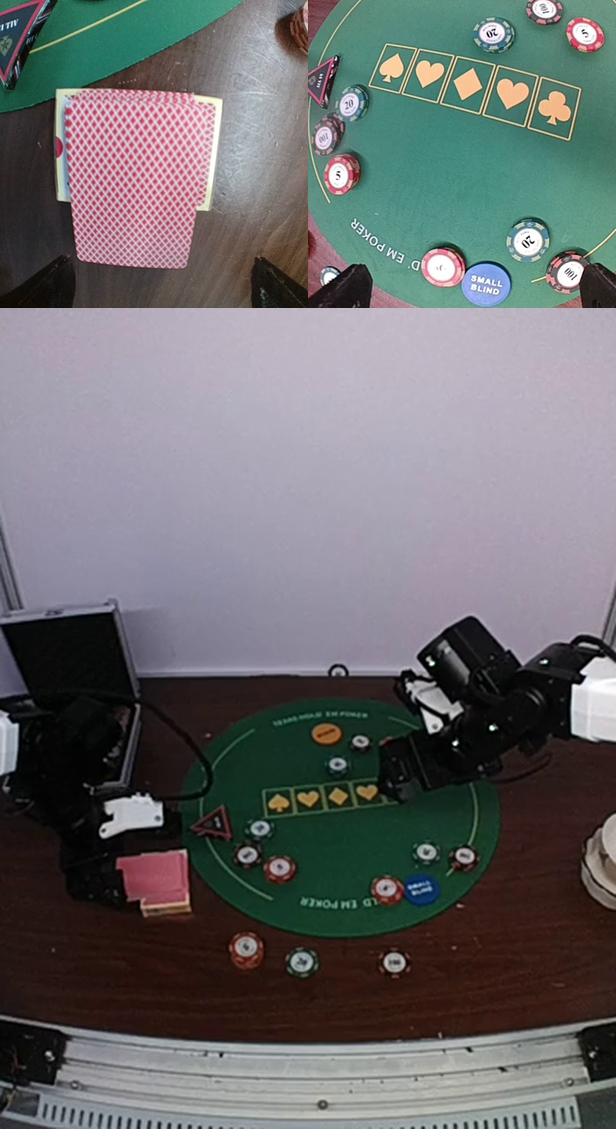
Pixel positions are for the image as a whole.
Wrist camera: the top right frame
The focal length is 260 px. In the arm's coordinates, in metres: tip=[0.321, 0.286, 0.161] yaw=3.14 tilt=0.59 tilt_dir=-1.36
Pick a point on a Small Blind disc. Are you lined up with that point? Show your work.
Small Blind disc: at (485, 284)
Going straight down, the gripper lands at: (498, 229)
Offset right in the picture: about -0.013 m
Offset up in the picture: about -0.055 m
Picture right, in the arm's axes = (cos(yaw), sin(yaw)) = (cos(3.14), sin(3.14)) = (-1.000, 0.002)
Picture up, in the arm's axes = (-sin(yaw), cos(yaw)) = (-0.002, -1.000)
Move = offset right * picture right + offset up * picture up = -0.013 * (-1.000, 0.002) + (-0.055) * (-0.002, -1.000) = (0.013, 0.055) m
Target = tip + move = (0.321, 0.286) + (0.013, 0.055) = (0.334, 0.341) m
Length of the move = sqrt(0.013^2 + 0.055^2) = 0.057 m
Lined up (within 0.02 m)? 0.057 >= 0.02, so no
